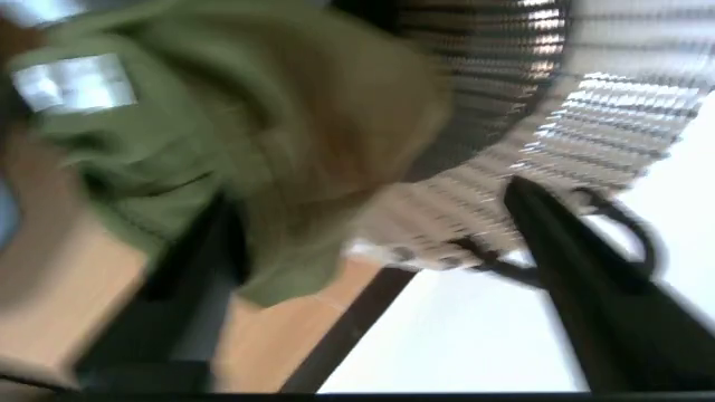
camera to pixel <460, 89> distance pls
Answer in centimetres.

50.8 cm

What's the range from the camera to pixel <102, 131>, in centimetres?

12.8 cm

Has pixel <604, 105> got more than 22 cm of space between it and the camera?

Yep

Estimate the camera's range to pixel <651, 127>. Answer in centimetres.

36.3 cm

